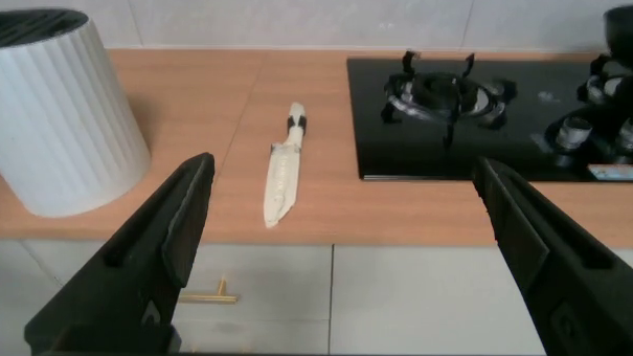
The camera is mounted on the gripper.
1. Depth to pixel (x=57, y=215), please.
40.4 centimetres
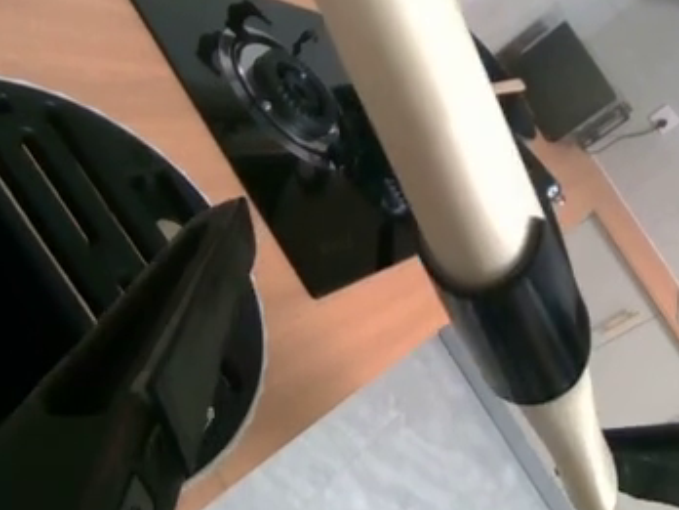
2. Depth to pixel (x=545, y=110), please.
157.9 centimetres
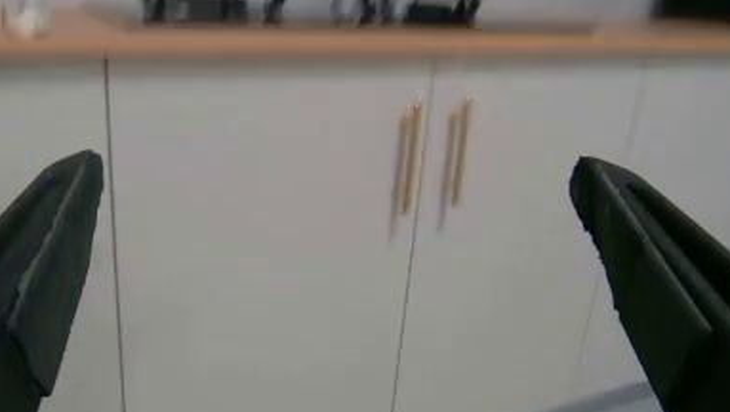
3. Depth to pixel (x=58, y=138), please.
62.9 centimetres
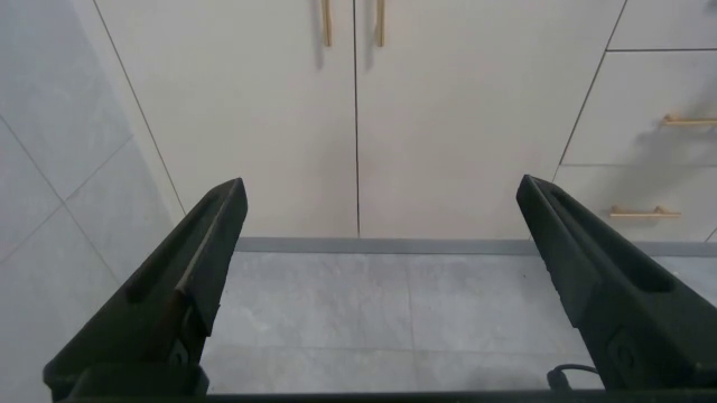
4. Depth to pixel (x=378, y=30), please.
59.1 centimetres
